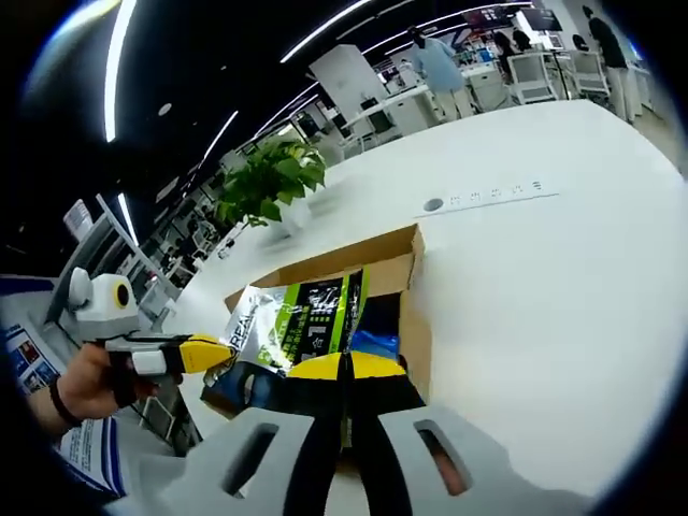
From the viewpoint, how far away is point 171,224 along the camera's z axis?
15.711 feet

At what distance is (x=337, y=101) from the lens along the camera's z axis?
4.62 metres

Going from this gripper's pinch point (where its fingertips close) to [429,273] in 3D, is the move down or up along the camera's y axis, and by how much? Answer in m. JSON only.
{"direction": "up", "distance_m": 0.028}

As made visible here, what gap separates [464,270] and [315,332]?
0.22m

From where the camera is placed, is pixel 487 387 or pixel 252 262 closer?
pixel 487 387

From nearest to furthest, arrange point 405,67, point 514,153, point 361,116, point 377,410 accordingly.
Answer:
point 377,410, point 514,153, point 361,116, point 405,67

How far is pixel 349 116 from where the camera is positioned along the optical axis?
4790 mm

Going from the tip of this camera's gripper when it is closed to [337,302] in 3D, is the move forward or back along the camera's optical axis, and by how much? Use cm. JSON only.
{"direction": "forward", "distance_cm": 3.2}

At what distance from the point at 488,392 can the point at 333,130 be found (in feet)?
18.33

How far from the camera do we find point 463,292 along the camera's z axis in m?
0.25

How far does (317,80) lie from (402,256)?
5.92m

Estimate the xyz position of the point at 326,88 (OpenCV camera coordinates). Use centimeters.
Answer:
(-46.5, -405.4, 446.0)

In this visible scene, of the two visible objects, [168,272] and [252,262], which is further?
[168,272]

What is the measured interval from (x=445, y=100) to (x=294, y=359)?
2.75m

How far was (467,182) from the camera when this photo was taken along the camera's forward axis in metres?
0.40

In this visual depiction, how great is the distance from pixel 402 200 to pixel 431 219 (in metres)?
0.12

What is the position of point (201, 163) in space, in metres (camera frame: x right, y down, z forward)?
(-3.982, -2.503, 5.003)

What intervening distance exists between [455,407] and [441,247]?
0.23 meters

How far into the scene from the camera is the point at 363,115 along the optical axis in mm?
2984

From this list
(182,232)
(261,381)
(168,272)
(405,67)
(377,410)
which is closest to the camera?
(377,410)

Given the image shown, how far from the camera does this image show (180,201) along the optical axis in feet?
16.08

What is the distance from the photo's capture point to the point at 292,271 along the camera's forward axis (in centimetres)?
44.2

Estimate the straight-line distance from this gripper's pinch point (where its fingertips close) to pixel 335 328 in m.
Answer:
0.03

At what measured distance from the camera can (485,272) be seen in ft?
0.81

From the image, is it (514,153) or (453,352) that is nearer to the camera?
(453,352)

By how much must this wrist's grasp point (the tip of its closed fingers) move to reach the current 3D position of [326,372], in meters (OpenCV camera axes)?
(-0.019, -0.006, -0.042)

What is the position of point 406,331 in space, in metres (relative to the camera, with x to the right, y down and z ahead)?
(0.049, 0.062, 0.169)
